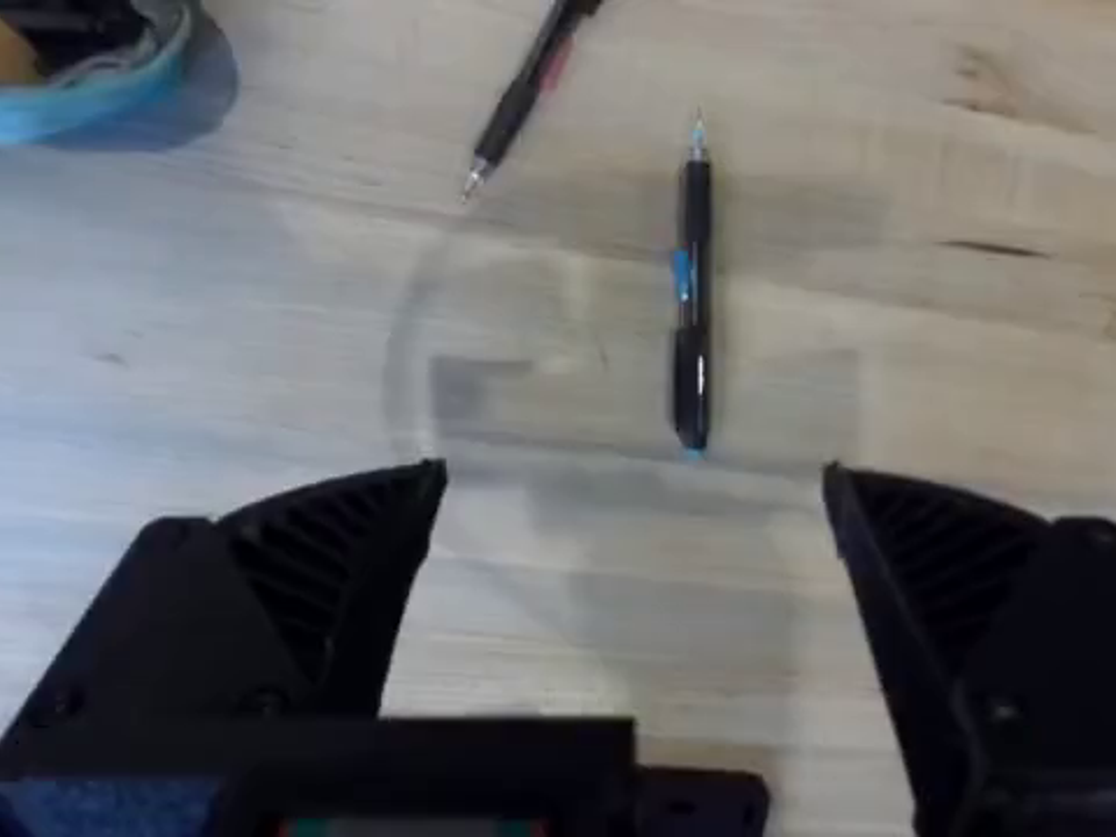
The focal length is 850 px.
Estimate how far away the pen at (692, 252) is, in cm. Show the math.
Actual size ≈ 14.1 cm
Endpoints: (692, 129), (692, 452)
Apparent size = 452 − 129 = 323 px
Depth = focal length × actual size / apparent size = 850 × 14.1 / 323 = 37.1 cm
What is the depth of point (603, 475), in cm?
39.0
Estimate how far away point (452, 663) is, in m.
0.397
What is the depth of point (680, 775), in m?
0.424
